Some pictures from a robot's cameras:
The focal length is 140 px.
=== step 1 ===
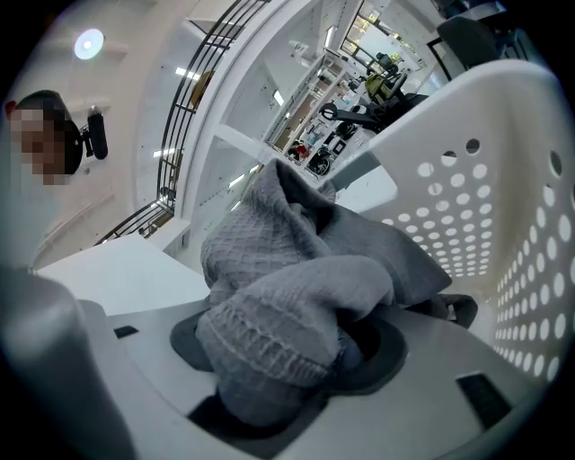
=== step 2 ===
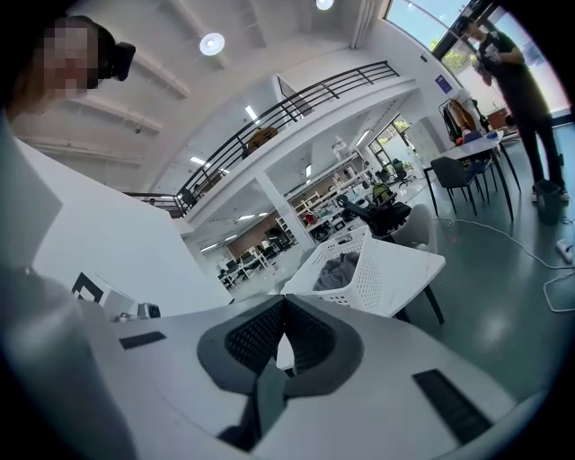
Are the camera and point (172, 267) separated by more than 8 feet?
No
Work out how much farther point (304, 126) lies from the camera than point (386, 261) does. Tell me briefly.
6.7 feet.
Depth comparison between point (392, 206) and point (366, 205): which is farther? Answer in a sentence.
Point (366, 205) is more distant.
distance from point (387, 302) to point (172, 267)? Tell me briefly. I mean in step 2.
Around 5.2 feet, point to point.
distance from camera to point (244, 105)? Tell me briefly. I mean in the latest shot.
Somewhere near 12.8 feet.
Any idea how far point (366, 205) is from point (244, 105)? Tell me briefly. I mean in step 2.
approx 17.7 feet
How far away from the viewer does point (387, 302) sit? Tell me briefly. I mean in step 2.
Estimated at 1.2 feet.
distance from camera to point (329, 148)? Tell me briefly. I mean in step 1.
Close to 6.9 feet.
